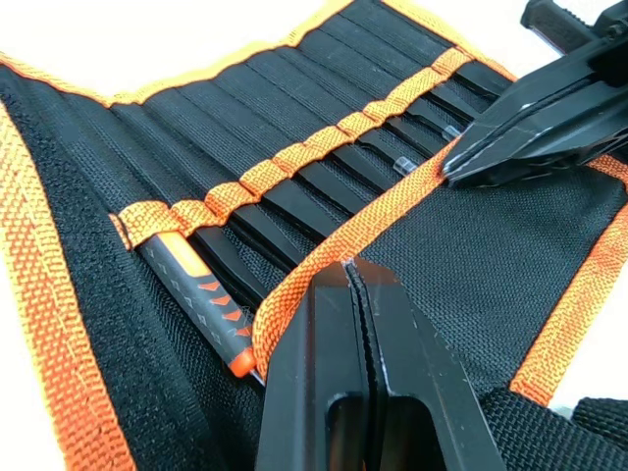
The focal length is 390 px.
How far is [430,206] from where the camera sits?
12.4 centimetres

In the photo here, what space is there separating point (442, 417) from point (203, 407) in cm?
5.2

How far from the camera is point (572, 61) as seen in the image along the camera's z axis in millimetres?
127

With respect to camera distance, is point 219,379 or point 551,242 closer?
point 219,379

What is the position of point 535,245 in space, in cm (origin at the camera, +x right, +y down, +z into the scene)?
(7.0, 0.4, 12.1)

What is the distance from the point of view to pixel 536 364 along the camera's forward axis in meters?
0.097

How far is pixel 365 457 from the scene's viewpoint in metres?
0.061

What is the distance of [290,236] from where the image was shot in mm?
110

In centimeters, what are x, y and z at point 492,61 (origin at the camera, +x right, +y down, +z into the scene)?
(7.7, -7.5, 16.6)

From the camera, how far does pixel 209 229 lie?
0.107 m

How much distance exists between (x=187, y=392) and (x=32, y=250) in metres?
0.047

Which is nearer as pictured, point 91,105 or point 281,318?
point 281,318

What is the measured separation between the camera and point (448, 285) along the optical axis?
4.13 inches

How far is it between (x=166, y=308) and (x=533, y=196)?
0.119 metres

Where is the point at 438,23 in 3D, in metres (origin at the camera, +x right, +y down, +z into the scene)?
(0.057, -0.097, 0.176)

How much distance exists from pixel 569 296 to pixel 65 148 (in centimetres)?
14.8

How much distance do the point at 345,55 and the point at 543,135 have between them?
87mm

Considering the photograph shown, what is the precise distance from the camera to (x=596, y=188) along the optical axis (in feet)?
0.432

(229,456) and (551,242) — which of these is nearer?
(229,456)

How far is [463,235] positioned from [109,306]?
0.100 meters

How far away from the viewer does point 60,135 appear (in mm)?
109
